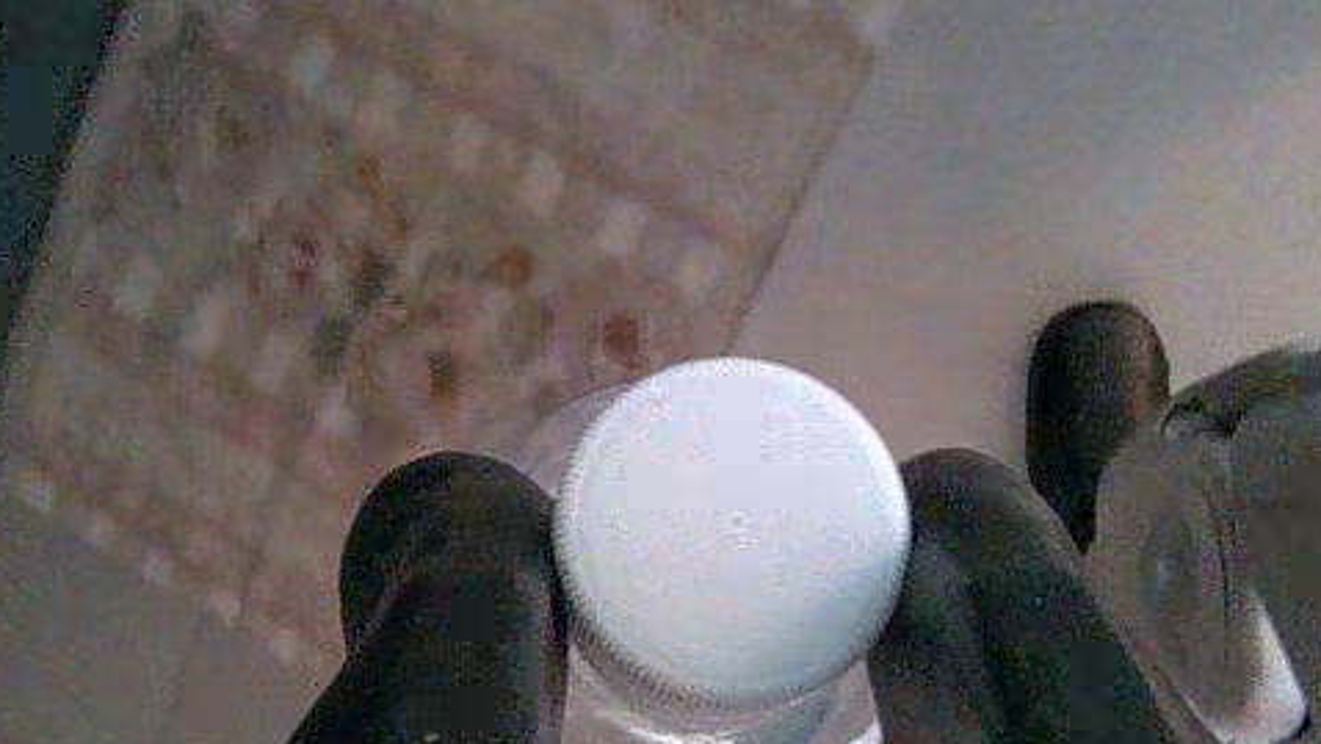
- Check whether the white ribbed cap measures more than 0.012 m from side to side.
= Yes.
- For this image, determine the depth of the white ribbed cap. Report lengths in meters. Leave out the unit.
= 0.086
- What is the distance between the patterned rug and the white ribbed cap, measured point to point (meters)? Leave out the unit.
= 0.603
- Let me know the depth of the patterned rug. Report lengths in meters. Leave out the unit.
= 0.657
